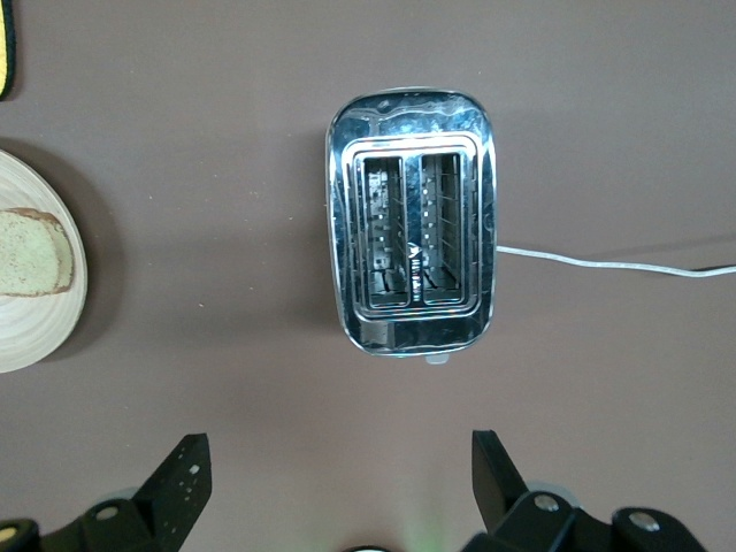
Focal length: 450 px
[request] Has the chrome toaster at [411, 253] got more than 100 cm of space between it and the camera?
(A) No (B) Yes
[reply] (A)
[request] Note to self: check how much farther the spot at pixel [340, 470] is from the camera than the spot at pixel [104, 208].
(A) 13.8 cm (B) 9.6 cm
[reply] (B)
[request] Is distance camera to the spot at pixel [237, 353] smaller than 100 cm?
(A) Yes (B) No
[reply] (A)
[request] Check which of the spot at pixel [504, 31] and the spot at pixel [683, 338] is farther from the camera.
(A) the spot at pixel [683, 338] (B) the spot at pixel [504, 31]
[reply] (A)
